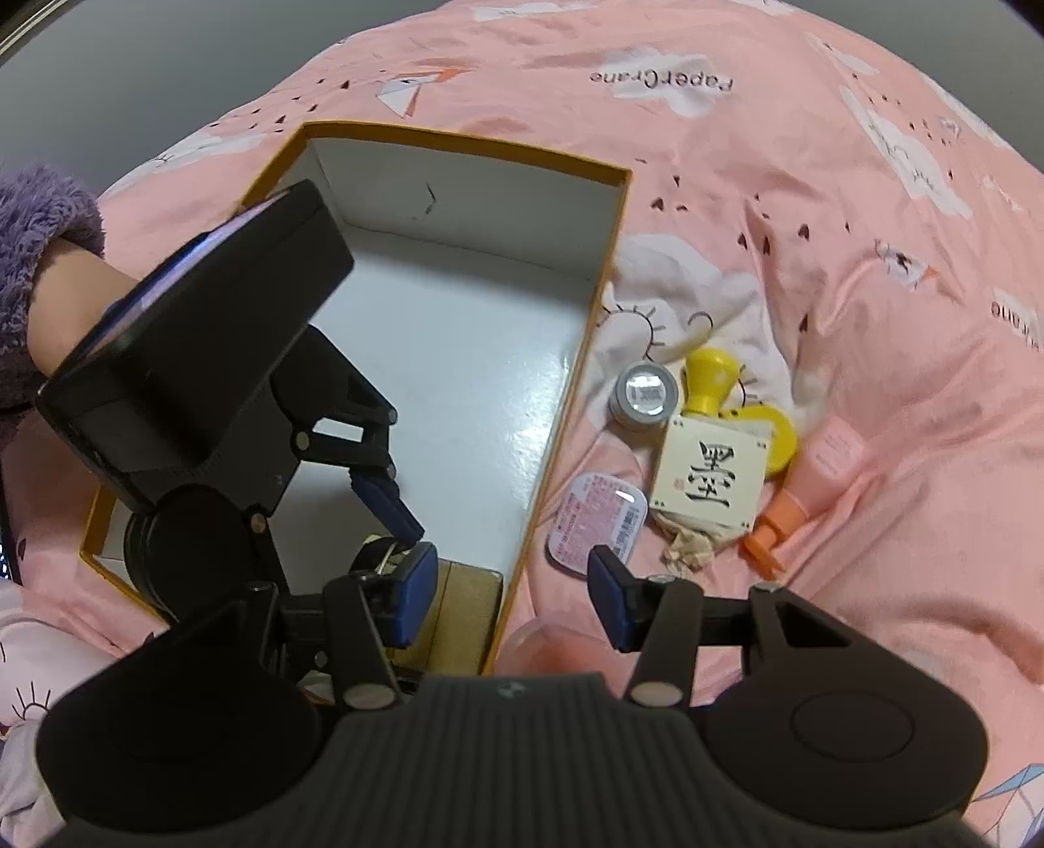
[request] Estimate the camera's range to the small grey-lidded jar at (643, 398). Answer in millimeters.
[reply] About 296 millimeters
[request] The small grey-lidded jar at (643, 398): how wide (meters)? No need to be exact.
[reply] About 0.04 meters
